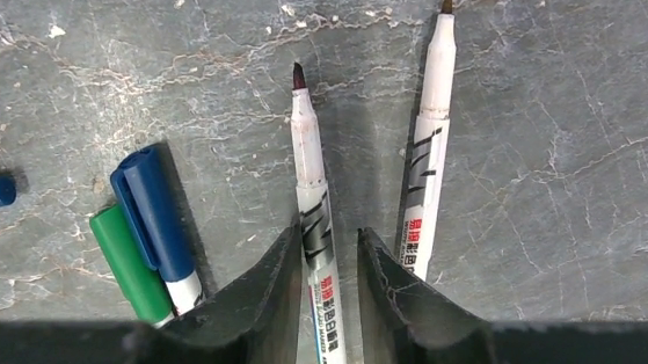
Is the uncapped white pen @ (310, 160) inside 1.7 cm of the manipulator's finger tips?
nope
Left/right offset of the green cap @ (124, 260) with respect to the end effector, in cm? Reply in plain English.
Around 6.3 cm left.
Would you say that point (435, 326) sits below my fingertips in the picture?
Yep.
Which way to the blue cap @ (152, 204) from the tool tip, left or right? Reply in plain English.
Left, as far as I can tell.
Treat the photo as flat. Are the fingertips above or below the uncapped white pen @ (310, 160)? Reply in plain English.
In the photo, the fingertips are below the uncapped white pen @ (310, 160).
